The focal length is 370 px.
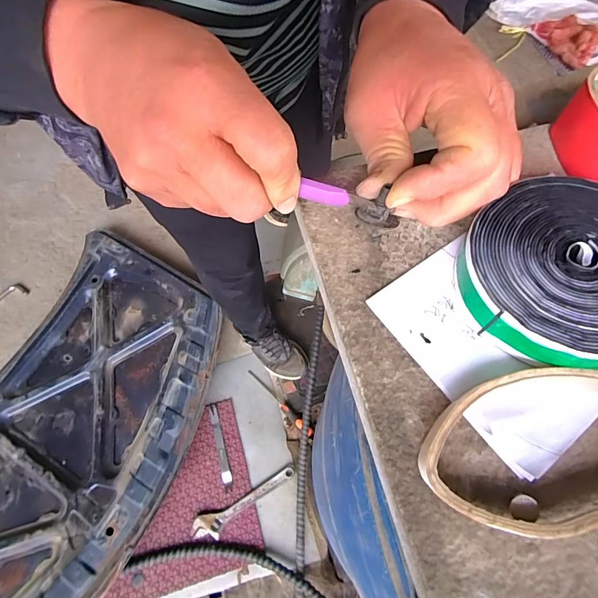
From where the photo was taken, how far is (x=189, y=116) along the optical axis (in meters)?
0.170

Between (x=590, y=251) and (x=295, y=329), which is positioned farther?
(x=295, y=329)

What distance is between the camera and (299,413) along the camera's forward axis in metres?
1.082

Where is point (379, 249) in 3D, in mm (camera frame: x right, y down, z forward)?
(46, -28, 213)

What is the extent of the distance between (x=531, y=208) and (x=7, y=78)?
11.59 inches

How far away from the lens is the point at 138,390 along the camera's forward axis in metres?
1.100

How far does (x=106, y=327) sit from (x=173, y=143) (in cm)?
118.3

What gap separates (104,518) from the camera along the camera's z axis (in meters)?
0.904

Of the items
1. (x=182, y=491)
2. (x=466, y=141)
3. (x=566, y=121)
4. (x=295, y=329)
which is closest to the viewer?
(x=466, y=141)

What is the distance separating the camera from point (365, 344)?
188 mm

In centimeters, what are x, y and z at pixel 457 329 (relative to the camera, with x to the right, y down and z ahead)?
(8.0, 1.6, 18.9)

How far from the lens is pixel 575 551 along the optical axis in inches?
5.82

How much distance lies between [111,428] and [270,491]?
479mm

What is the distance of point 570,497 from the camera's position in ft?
0.514

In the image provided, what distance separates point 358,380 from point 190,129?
142 millimetres

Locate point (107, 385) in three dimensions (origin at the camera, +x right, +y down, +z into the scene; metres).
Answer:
(-0.572, 0.259, 1.114)

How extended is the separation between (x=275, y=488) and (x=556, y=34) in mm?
2603

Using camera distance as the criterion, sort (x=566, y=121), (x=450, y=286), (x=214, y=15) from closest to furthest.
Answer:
(x=450, y=286) < (x=566, y=121) < (x=214, y=15)

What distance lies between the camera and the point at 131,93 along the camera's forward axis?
17.6 cm

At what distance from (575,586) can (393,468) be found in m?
0.077

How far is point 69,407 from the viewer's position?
1.103 meters

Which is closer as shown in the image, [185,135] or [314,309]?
[185,135]

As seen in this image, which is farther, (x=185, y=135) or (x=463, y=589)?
(x=185, y=135)
